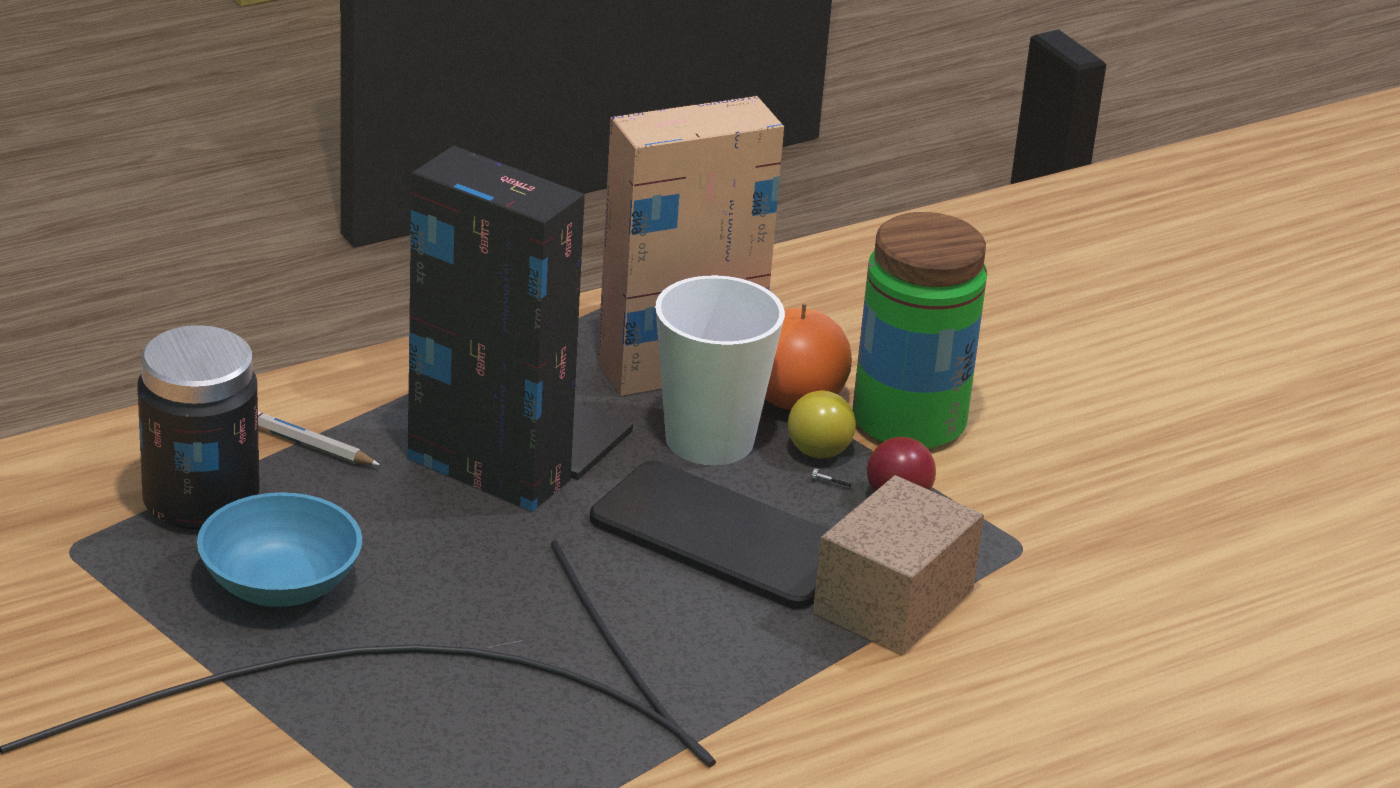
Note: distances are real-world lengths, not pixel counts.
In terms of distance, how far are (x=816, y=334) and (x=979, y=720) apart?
30.0 centimetres

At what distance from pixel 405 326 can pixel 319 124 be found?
16.76 inches

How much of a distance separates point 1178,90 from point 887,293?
6.264 ft

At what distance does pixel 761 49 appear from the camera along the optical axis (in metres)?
3.33

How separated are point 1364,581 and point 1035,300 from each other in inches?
12.94

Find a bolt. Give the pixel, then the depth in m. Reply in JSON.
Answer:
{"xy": [829, 478], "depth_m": 1.785}

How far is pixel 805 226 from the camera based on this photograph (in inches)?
129.17

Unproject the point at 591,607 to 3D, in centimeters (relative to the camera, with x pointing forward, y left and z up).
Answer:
(167.0, 5.9, -11.6)

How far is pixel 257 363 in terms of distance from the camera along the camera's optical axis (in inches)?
117.83

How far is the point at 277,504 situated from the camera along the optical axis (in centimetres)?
169.7

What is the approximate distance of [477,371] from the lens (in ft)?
5.64

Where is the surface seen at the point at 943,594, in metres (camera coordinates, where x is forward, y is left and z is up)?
(1.676, -0.133, -0.109)

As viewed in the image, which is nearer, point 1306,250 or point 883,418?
point 883,418

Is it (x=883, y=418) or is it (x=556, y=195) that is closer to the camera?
(x=556, y=195)

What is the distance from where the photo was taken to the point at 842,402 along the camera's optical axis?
1795 mm

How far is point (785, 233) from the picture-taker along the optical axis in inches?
128.58

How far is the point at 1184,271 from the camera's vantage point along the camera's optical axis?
2018mm

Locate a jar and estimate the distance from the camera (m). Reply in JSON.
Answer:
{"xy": [920, 328], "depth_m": 1.770}

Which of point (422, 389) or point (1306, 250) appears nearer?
point (422, 389)
